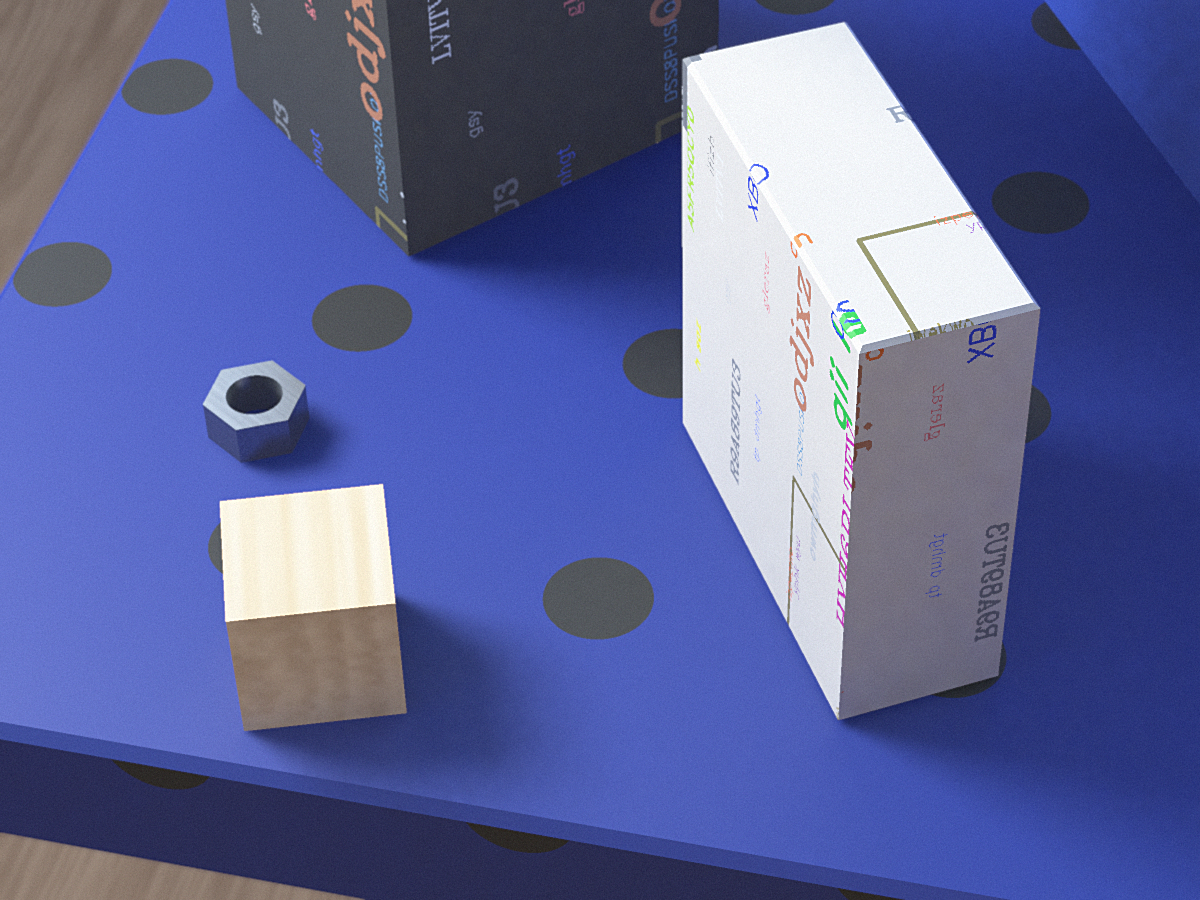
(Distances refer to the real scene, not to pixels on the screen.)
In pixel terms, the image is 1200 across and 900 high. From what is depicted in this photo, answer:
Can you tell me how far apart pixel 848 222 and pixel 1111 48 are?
17.1 centimetres

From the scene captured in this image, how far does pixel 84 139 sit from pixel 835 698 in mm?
1391

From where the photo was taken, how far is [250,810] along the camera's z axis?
1.543 ft

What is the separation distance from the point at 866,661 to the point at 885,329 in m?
0.07

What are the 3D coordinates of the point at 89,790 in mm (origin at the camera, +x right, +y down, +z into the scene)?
(-84, 56, 477)

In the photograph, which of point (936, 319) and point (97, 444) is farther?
point (97, 444)

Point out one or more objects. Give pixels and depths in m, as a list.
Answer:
- nut (252, 395): 0.522 m

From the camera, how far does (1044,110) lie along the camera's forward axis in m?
0.58

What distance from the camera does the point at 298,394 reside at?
0.52m

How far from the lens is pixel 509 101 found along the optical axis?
54.4cm

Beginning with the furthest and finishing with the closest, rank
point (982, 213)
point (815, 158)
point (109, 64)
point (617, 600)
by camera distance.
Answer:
point (109, 64) > point (982, 213) > point (617, 600) > point (815, 158)

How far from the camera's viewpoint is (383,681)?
1.530 ft

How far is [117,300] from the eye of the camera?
0.55m

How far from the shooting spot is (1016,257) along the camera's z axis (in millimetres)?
550

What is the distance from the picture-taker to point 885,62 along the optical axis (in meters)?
0.59

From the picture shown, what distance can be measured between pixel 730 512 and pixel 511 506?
0.04 meters

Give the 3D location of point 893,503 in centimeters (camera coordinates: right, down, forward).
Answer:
(4.4, 0.8, 43.6)

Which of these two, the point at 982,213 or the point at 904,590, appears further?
the point at 982,213
